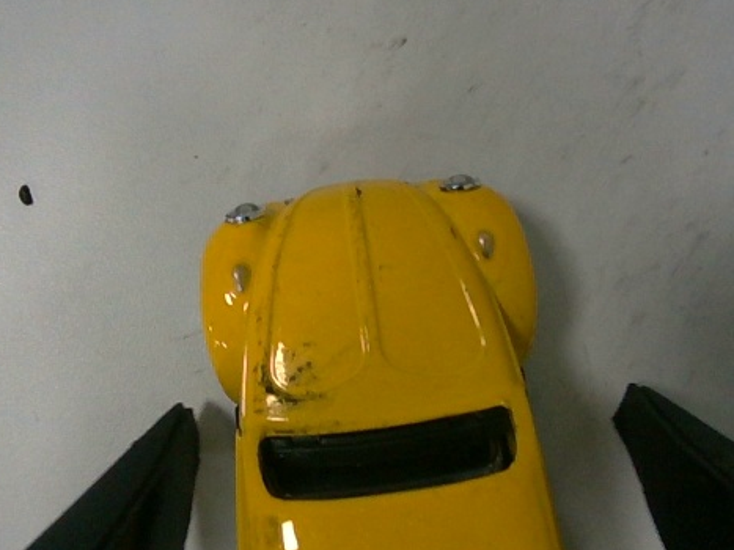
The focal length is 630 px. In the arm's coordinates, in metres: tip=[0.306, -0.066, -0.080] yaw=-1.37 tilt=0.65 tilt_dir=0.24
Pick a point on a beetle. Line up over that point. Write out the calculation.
Beetle: pixel (379, 344)
Spot straight below the gripper: (381, 413)
Gap right in the picture ≈ -0.002 m
Gap up in the picture ≈ 0.011 m
Picture right, in the arm's axes = (cos(yaw), sin(yaw)) = (cos(-1.37), sin(-1.37)) = (0.199, -0.980)
Picture up, in the arm's axes = (-sin(yaw), cos(yaw)) = (0.980, 0.199)
Move = gap right × picture right + gap up × picture up = -0.002 × (0.199, -0.980) + 0.011 × (0.980, 0.199) = (0.010, 0.004) m
Target = tip + move = (0.306, -0.066) + (0.010, 0.004) = (0.316, -0.062) m
Length of the move = √(0.010² + 0.004²) = 0.011 m
Lined up already (within 0.02 m)? 0.011 < 0.02, so yes
